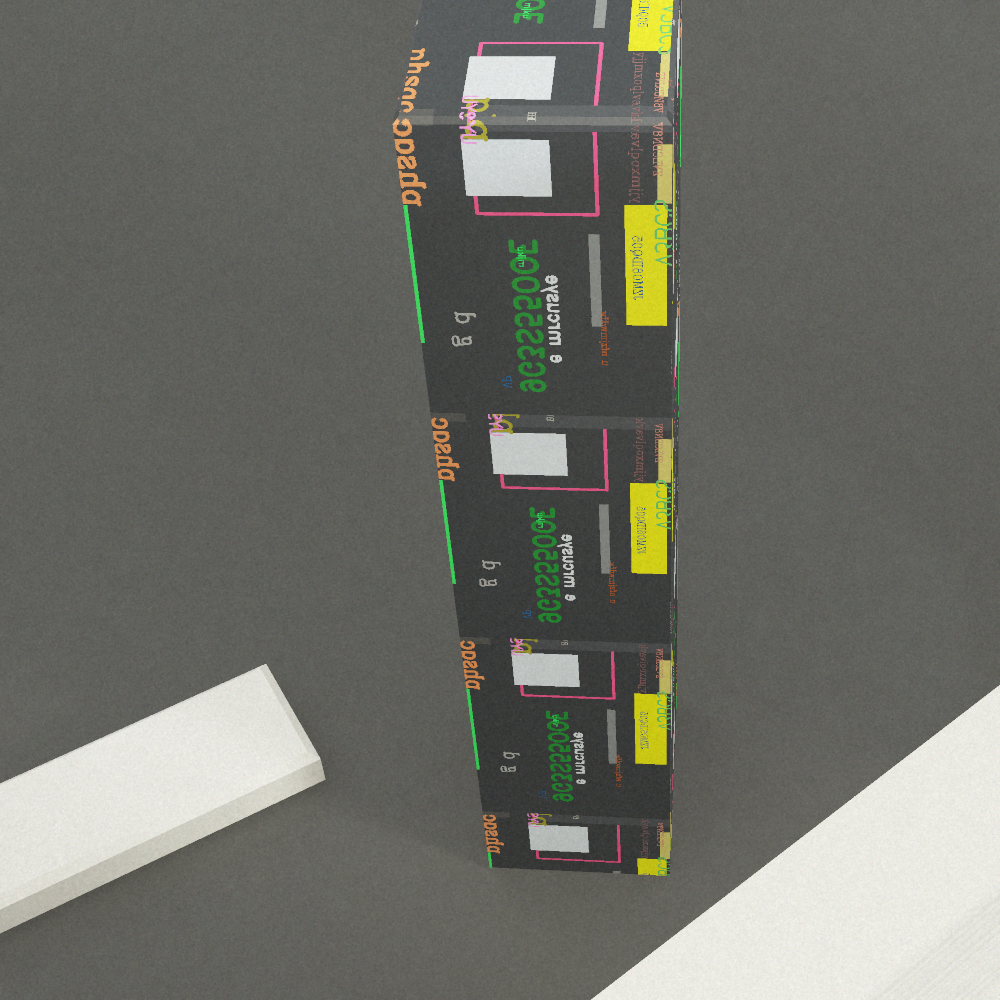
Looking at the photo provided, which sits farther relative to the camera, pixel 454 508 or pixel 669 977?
pixel 454 508

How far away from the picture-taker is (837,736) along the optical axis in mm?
423

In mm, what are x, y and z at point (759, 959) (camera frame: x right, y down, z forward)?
(19, 34, 144)

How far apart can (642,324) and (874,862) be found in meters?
0.147

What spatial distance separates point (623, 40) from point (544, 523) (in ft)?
0.283

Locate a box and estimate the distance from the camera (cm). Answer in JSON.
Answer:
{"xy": [555, 403], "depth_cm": 29.9}

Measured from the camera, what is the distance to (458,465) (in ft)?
1.022

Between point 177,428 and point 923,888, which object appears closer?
point 923,888

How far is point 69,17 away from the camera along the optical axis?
0.630m

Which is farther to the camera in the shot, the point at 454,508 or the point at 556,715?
the point at 556,715

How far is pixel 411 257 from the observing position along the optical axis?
279 millimetres

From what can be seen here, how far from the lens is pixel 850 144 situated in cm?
56.0

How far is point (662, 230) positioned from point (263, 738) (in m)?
0.188

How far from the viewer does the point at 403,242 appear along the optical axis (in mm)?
544

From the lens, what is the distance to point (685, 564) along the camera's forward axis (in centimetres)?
45.8

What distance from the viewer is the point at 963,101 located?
57.0 centimetres

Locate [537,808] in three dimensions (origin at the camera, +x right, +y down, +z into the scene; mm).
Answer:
(8, 62, 386)
